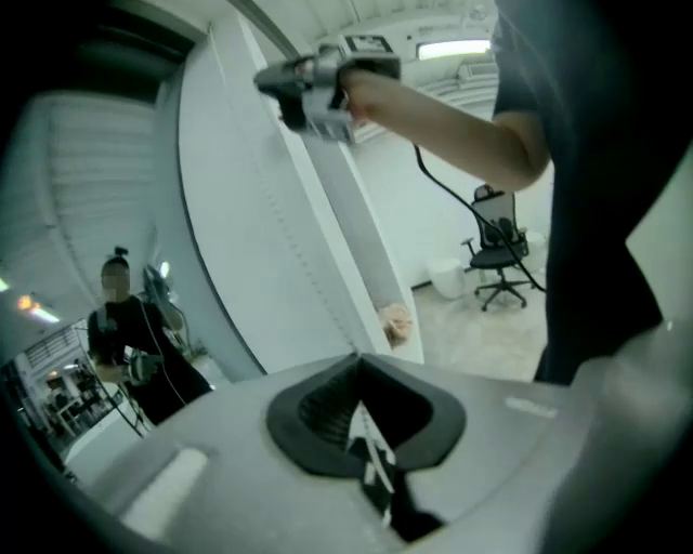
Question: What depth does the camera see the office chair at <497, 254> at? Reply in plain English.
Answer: The camera is 1.31 m from the office chair at <497, 254>.

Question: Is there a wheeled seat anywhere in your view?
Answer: Yes, there is a black office chair on wheels towards the right.

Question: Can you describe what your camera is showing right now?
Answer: A fisheye view of a bright white room shows a person in dark clothes on the right holding up a grey and black device, another person in black holding a similar device on the left, a black office chair, and part of a grey gripper with a black opening in the foreground.

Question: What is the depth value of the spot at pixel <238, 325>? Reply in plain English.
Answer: 0.37 m from the camera.

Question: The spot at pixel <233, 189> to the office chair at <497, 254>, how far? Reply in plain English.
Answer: ~1.98 m

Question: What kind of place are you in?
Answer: It's an indoor space with white walls, ceiling lights and a pale floor, like an office or workshop.

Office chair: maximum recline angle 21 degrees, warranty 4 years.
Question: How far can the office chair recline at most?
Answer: 21 degrees

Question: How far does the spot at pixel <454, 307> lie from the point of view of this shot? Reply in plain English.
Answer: The camera is 1.68 m from the spot at pixel <454, 307>.

